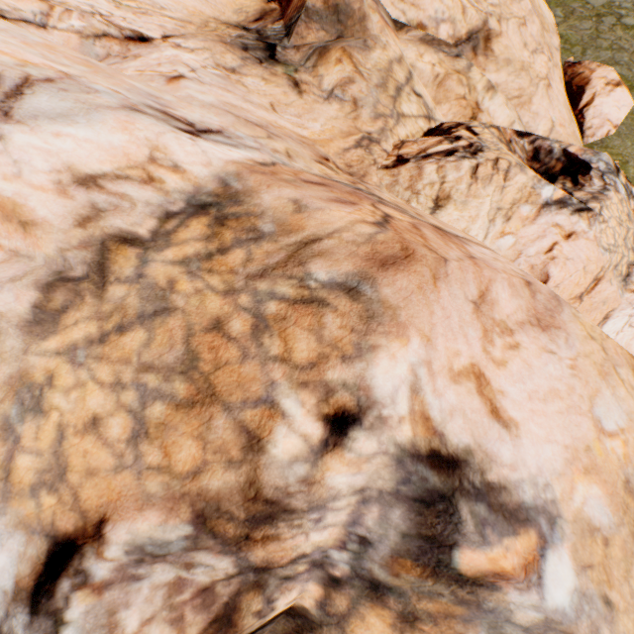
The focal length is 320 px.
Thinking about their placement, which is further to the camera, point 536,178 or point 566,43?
point 566,43

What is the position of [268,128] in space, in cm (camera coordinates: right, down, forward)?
(-86, -338, 568)

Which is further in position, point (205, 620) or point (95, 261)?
point (95, 261)

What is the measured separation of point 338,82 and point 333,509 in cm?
849

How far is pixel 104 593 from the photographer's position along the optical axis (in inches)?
80.0

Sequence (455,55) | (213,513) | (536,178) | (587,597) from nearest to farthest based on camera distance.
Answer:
(213,513) → (587,597) → (536,178) → (455,55)

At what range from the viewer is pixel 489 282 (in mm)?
3000

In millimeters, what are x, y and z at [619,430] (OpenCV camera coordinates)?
(2877, 1078, 3014)

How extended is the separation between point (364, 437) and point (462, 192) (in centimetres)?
534

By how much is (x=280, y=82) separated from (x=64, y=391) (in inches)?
309

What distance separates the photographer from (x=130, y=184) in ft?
9.95

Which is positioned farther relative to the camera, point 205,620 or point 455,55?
point 455,55

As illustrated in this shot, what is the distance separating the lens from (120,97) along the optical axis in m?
3.49

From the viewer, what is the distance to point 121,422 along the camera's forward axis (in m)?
2.23

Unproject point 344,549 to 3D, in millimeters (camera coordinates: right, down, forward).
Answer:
(201, 1710, 2334)

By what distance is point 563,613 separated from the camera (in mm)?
1977

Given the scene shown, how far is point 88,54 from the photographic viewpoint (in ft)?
20.7

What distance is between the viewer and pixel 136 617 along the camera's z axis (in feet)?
6.93

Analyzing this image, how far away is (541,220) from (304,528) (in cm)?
630

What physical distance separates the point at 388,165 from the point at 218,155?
4003mm

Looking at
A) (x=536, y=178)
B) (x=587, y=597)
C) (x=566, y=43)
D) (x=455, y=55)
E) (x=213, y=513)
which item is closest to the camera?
(x=213, y=513)

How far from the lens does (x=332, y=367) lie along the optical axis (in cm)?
220

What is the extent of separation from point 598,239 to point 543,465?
17.7ft
